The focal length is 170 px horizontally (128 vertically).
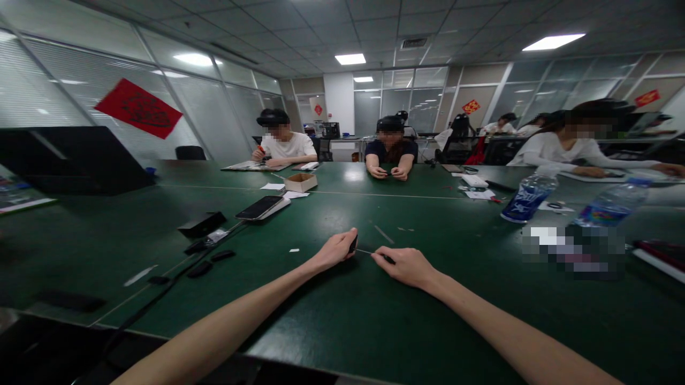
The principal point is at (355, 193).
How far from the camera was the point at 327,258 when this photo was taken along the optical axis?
0.318 m

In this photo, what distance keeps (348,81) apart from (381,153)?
4.444 m

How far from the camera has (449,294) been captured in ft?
0.873

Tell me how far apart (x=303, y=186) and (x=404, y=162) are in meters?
0.638

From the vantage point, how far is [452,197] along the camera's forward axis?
2.289ft

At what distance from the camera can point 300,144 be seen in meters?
1.378

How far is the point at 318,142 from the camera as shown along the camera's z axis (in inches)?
57.57

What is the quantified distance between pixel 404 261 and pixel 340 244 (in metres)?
0.129

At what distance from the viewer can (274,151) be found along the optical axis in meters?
1.447

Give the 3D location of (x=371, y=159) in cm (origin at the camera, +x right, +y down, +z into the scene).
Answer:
(10.2, -29.6, 108.6)

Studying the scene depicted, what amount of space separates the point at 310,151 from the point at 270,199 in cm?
90.0

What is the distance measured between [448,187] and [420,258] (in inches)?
23.57

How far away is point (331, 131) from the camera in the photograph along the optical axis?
3102mm

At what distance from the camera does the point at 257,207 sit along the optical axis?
0.554 m

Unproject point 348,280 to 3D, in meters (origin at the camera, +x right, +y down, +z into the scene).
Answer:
(-0.014, 0.227, 0.324)

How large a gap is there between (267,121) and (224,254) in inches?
49.32

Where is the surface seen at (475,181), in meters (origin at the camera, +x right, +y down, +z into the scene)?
(0.572, -0.076, 0.790)

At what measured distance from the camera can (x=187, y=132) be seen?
2948 mm
